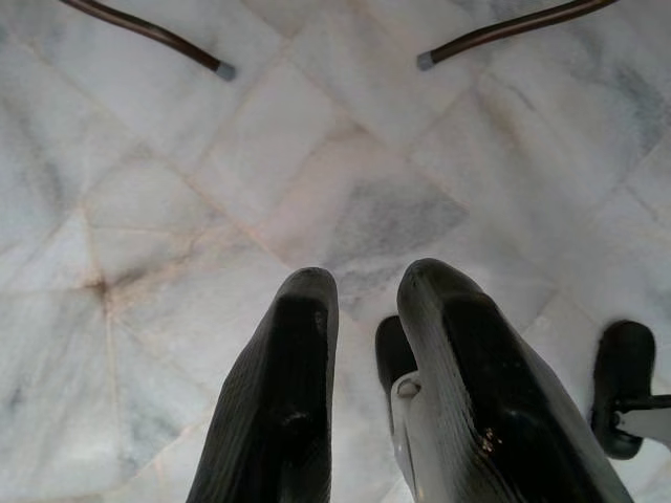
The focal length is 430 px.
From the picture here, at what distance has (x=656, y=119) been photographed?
0.65 metres

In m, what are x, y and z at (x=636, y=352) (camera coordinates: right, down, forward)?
(0.418, 0.139, 0.597)

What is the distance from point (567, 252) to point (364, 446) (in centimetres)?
41.8

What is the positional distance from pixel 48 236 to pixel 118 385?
0.26 metres

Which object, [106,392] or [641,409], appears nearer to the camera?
[641,409]

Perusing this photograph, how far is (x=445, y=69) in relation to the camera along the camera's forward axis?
0.67m

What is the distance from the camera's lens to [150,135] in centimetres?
68.3

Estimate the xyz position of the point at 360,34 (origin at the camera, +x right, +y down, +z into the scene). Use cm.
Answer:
(3.4, -35.3, 68.3)

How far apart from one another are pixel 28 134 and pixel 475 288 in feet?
2.74

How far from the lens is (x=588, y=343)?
0.63 m

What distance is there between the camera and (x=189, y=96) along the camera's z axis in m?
0.69

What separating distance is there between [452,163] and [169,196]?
44.5 centimetres

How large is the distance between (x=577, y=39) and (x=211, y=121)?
0.59 m

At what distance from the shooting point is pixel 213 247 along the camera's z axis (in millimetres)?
662

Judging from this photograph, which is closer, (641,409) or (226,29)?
(641,409)

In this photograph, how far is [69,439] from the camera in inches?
25.32

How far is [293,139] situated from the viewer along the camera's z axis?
26.45 inches

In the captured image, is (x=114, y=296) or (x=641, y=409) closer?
(x=641, y=409)

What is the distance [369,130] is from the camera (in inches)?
26.30

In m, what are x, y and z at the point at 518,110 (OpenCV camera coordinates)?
(0.279, -0.222, 0.662)

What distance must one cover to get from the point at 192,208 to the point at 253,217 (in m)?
0.10
